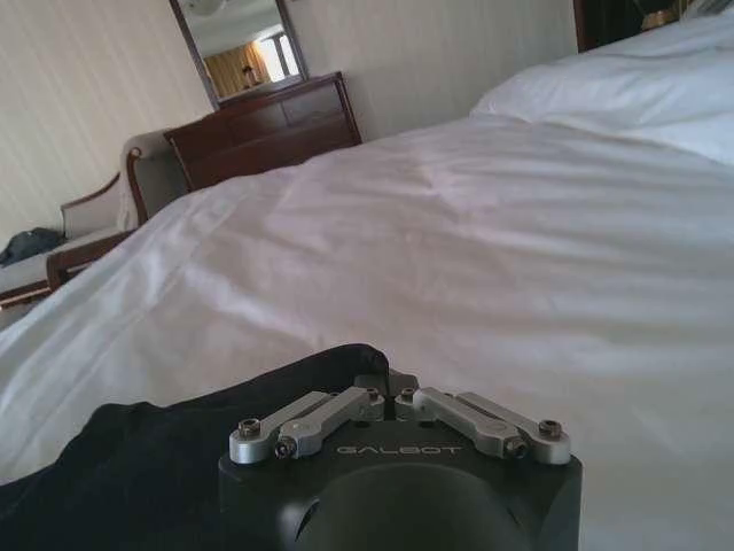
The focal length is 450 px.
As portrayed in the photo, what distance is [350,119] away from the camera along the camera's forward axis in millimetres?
2672

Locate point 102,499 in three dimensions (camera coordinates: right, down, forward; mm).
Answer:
(-128, 109, 220)

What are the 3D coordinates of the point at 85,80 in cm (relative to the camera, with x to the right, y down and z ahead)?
(-185.8, -133.1, 300.0)

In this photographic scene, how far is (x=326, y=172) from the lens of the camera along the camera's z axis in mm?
1001

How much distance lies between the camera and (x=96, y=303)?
64.3cm

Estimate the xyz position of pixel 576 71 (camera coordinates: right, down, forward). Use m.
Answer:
(0.397, -0.383, 0.824)

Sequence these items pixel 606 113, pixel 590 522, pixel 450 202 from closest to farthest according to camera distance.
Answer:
1. pixel 590 522
2. pixel 450 202
3. pixel 606 113

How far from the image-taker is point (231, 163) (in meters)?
2.773

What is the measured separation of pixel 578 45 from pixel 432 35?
938 mm

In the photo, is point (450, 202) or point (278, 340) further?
point (450, 202)

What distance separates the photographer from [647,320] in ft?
0.873

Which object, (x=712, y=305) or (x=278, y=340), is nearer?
(x=712, y=305)

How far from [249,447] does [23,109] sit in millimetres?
3931

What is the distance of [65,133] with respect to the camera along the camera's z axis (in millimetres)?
3135

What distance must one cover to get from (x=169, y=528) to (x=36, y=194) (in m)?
3.935

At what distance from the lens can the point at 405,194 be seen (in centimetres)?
65.7

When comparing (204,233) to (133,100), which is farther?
(133,100)

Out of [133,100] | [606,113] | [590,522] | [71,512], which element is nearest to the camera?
[590,522]

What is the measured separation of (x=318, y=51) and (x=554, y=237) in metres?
2.956

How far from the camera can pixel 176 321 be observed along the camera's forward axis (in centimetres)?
47.1

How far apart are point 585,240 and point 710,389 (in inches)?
7.45

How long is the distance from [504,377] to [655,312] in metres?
0.102

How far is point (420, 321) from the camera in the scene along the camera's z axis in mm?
339
